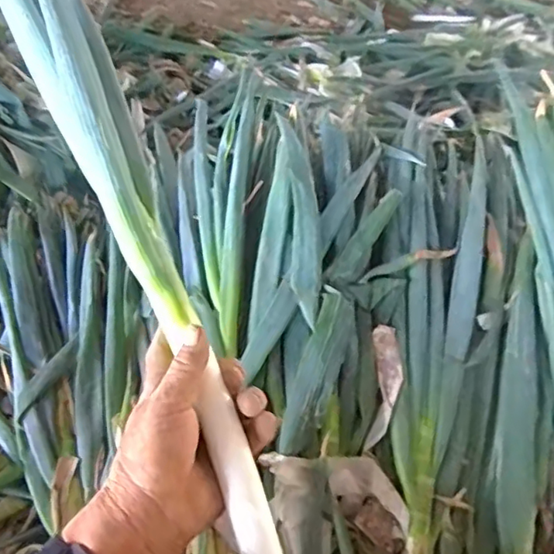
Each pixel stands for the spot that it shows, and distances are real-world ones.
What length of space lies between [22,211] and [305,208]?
0.59m

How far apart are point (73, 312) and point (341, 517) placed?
51.1cm

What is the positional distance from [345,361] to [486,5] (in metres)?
1.90

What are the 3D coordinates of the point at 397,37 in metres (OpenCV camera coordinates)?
(0.350, -0.725, 1.882)

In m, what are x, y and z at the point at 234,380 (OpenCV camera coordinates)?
(-0.028, 0.065, 0.361)

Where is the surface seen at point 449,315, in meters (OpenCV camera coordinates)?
(0.223, 0.053, 0.818)

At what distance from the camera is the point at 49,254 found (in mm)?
1010

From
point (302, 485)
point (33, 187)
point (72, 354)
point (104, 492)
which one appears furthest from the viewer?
point (33, 187)

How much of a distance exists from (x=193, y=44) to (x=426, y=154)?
1.01 m

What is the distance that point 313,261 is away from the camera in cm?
78.6

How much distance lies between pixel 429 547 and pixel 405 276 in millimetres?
340

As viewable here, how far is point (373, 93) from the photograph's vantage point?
1.61 m

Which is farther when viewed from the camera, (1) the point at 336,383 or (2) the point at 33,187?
(2) the point at 33,187

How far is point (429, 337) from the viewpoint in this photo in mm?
795

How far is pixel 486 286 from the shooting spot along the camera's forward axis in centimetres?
85.8

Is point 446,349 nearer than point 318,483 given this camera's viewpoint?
No

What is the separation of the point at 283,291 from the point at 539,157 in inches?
14.80

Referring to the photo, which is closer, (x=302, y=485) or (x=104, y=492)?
(x=104, y=492)

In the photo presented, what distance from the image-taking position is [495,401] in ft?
2.52

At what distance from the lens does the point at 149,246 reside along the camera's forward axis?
15.07 inches

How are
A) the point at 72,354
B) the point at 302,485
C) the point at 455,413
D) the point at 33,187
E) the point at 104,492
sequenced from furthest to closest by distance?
the point at 33,187
the point at 72,354
the point at 455,413
the point at 302,485
the point at 104,492

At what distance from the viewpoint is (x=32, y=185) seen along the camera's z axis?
114.0 centimetres

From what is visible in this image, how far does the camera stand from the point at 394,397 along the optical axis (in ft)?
2.44
